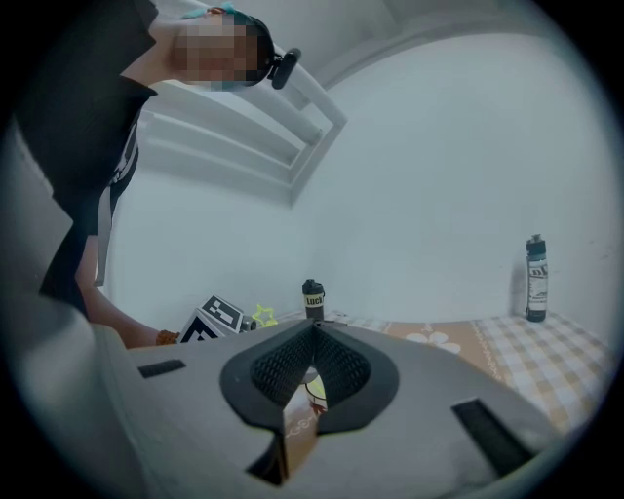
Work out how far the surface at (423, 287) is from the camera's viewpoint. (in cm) 48.7
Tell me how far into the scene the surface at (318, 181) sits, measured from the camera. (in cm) 87.3
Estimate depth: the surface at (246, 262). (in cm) 74.1
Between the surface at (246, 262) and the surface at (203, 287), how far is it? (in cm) 24.8
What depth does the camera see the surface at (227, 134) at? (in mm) 731
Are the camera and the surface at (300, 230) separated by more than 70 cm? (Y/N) Y.
